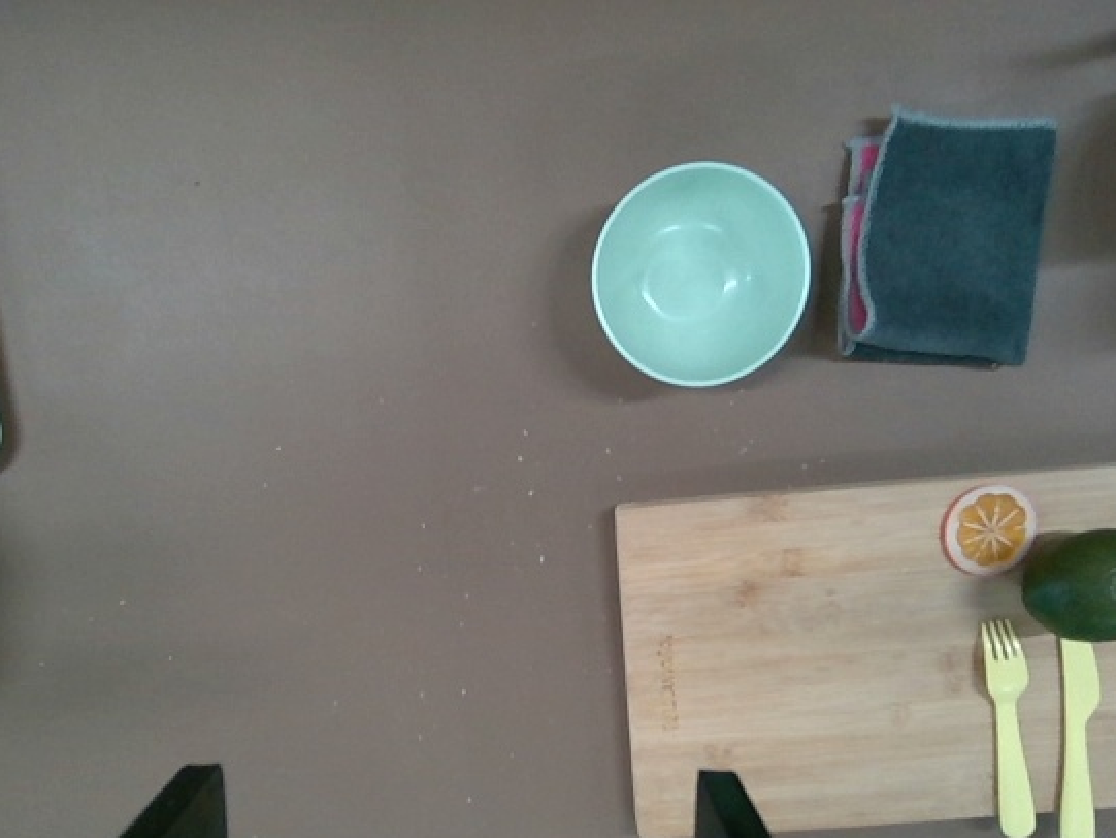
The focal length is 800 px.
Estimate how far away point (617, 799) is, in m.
0.563
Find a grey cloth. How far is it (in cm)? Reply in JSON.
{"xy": [947, 238], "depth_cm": 46.2}
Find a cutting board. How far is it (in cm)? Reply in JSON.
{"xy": [826, 640], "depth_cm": 51.9}
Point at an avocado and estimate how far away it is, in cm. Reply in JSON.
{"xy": [1100, 583], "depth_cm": 44.7}
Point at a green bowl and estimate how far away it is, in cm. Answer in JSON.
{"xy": [702, 273], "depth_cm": 47.5}
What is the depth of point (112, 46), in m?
0.475
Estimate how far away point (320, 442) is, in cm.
51.9
